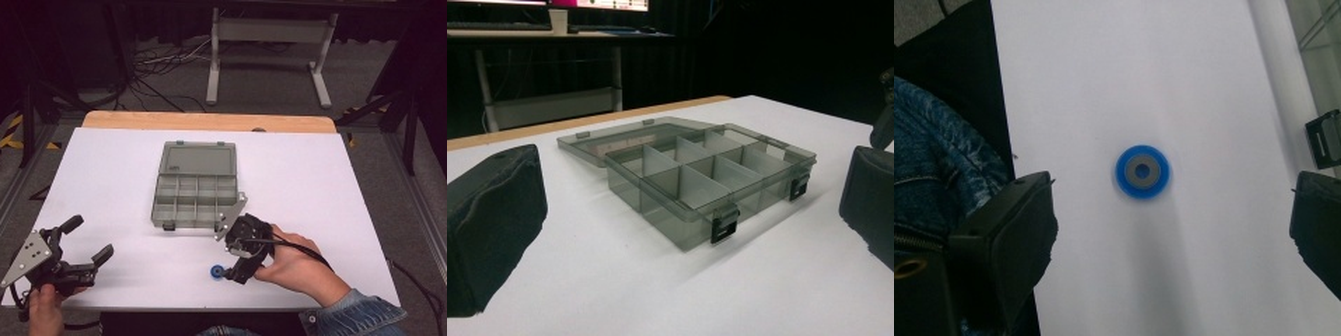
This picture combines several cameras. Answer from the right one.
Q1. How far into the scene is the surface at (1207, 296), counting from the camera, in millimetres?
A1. Roughly 159 mm.

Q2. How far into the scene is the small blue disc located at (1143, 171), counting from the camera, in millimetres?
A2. Roughly 165 mm.

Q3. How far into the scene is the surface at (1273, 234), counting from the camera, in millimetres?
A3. Roughly 159 mm.

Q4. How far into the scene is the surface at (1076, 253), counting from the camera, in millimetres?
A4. Roughly 169 mm.

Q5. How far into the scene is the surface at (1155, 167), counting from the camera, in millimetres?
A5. Roughly 163 mm.

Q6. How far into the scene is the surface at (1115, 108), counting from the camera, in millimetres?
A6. Roughly 177 mm.

